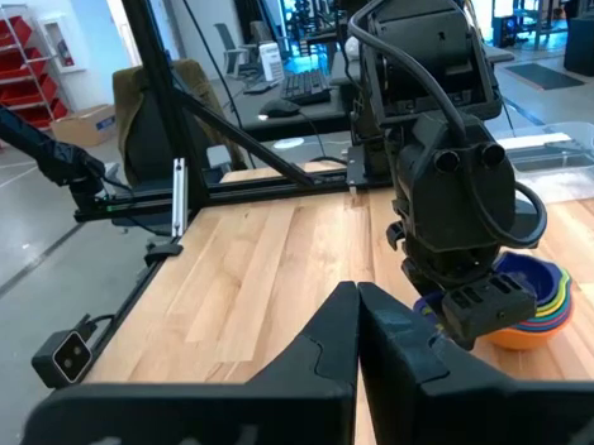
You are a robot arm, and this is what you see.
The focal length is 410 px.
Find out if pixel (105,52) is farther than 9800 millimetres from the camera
No
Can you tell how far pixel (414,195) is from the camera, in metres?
Its depth is about 0.230 metres.
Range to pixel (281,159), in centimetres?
That's 79.4 centimetres.
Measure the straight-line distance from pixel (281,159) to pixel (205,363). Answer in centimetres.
Estimated: 44.2 centimetres.
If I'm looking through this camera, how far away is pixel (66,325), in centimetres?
204.4 centimetres.
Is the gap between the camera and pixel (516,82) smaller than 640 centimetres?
Yes
